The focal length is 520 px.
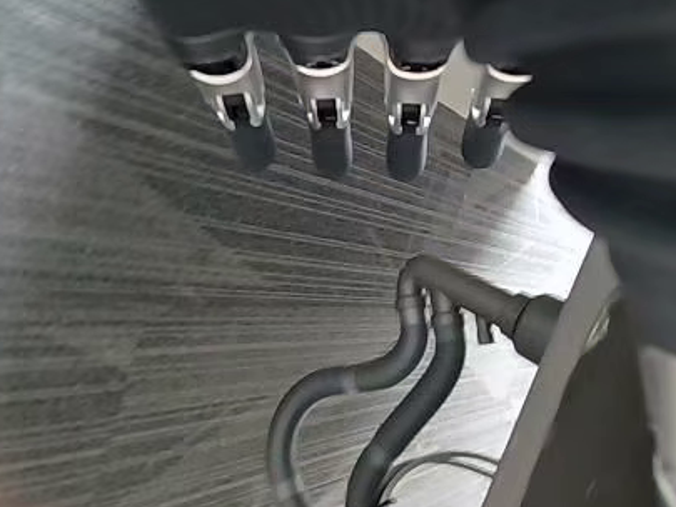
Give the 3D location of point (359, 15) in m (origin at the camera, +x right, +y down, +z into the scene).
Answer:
(0.003, -0.036, 0.079)

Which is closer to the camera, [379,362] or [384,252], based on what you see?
[379,362]

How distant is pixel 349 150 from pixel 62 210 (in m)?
0.573

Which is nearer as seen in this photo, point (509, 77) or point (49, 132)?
point (509, 77)

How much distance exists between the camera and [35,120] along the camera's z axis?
2.011 ft

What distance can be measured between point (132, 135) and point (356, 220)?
1.352 ft

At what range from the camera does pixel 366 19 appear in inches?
3.15

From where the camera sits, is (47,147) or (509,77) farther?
(47,147)

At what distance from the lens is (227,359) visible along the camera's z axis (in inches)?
35.35

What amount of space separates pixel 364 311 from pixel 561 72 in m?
1.033

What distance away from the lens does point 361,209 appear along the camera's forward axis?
95.9cm

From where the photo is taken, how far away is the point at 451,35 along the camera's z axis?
7.9cm

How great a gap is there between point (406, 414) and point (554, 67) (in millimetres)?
607

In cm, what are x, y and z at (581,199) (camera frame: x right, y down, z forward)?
(3.3, -0.7, 6.8)

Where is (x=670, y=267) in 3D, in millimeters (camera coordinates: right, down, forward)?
(41, 2, 60)

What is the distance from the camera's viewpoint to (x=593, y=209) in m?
0.066

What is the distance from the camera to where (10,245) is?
647 millimetres

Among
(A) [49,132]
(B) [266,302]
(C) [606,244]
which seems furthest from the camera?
(B) [266,302]

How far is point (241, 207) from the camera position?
80.6cm

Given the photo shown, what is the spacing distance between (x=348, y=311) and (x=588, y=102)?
39.24 inches

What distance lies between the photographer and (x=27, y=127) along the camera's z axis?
0.612 meters

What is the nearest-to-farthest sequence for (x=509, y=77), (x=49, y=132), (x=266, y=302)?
(x=509, y=77), (x=49, y=132), (x=266, y=302)

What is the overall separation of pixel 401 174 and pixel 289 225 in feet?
2.222
